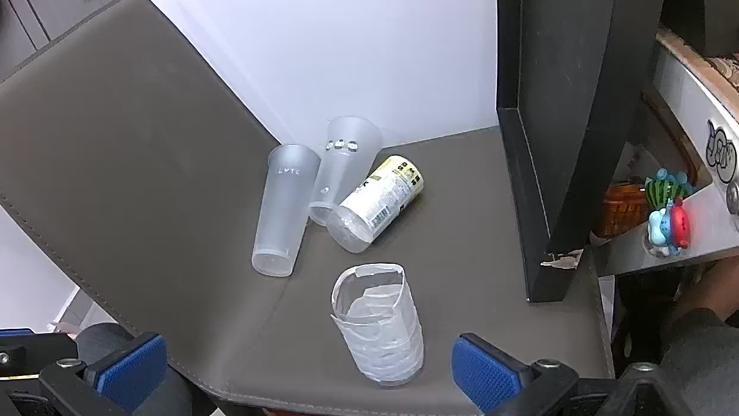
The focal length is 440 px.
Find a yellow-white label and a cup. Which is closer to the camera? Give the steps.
Yellow-white label: pixel (379, 199), depth ≈ 44.9 cm
Cup: pixel (293, 164), depth ≈ 53.6 cm
Depths: 44.9 < 53.6
Answer: yellow-white label
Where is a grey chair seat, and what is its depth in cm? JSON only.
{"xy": [114, 145], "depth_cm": 43.6}
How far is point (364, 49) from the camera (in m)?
0.519
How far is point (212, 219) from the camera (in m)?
0.514
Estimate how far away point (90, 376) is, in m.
0.086
